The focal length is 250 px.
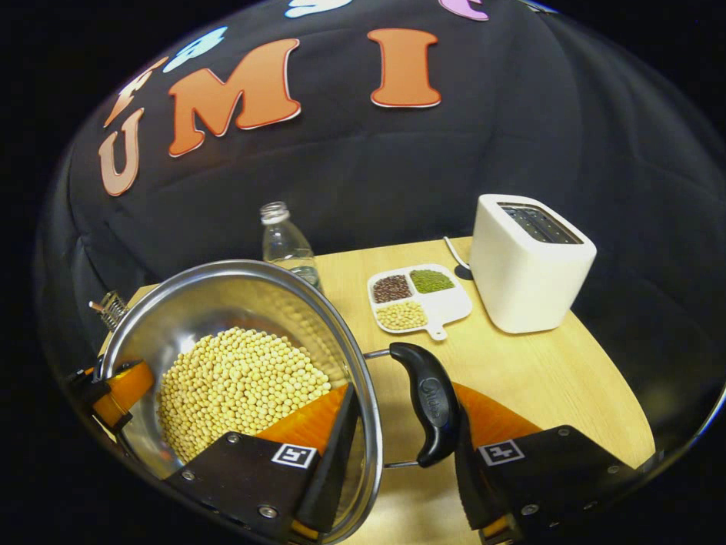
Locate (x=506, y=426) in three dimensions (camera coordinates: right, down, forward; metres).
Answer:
(0.061, 0.074, 0.076)

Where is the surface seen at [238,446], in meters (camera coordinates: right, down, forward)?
(-0.051, 0.072, 0.065)

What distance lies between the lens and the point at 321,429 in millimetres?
91

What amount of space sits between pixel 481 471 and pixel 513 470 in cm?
1.1

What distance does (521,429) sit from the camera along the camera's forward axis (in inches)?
2.80

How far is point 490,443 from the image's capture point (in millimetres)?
66

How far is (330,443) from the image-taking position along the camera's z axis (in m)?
0.080

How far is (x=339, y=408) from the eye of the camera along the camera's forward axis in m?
0.110

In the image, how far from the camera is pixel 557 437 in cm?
5.1

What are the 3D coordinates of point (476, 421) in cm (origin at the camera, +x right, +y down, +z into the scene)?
(4.9, 7.4, 8.6)

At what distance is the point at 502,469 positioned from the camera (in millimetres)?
45

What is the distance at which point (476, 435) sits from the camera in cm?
7.5

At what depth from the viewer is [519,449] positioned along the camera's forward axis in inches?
2.08
